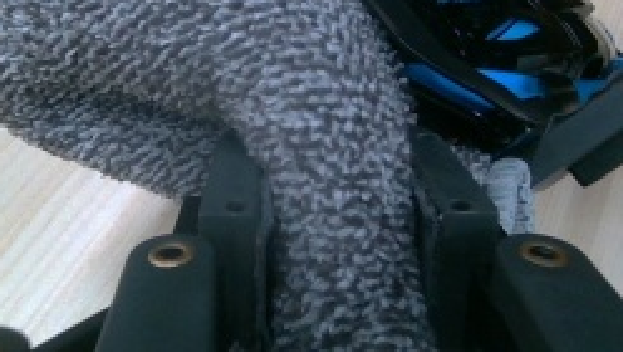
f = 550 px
| point (277,38) camera depth | 82 millimeters |
| point (270,174) camera depth | 83 millimeters |
| point (501,134) camera depth | 120 millimeters |
| point (455,164) camera depth | 86 millimeters |
